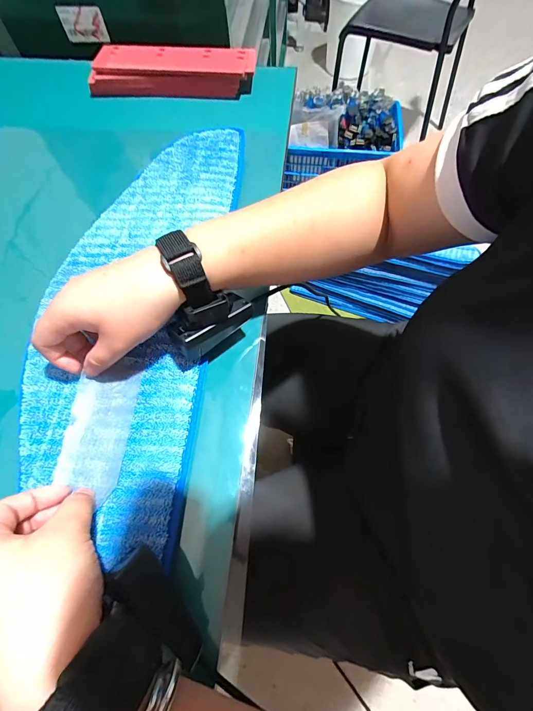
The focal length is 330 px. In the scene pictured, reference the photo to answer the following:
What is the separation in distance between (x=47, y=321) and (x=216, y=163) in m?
0.28

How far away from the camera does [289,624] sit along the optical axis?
1.198 ft

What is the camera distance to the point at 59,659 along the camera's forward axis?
144 millimetres

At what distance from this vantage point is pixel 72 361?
271mm

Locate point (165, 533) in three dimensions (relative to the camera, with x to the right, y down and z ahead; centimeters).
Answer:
(-7.3, 12.8, 23.8)

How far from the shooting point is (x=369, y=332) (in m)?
0.49

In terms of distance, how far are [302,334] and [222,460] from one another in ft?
0.88

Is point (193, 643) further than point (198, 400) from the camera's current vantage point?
No

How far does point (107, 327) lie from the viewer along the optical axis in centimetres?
23.7

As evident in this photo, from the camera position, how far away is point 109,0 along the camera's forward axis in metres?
0.61

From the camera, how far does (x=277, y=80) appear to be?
525mm

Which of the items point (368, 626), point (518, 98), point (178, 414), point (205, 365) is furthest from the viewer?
point (368, 626)

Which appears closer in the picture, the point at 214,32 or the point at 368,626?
the point at 368,626

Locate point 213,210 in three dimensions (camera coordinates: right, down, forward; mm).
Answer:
(-59, -164, 373)

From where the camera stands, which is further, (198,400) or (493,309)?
(198,400)

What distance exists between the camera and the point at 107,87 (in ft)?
1.62

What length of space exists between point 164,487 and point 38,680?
11.8 cm

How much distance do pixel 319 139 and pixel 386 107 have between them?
31.2 cm

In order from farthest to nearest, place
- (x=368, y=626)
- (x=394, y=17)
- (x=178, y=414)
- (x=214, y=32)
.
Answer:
(x=394, y=17) → (x=214, y=32) → (x=368, y=626) → (x=178, y=414)

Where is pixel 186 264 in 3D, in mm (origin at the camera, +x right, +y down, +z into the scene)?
(-57, -65, 237)

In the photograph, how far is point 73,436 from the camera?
26.6cm

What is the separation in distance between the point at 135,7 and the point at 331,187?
0.66 metres

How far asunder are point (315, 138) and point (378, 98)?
0.905 ft
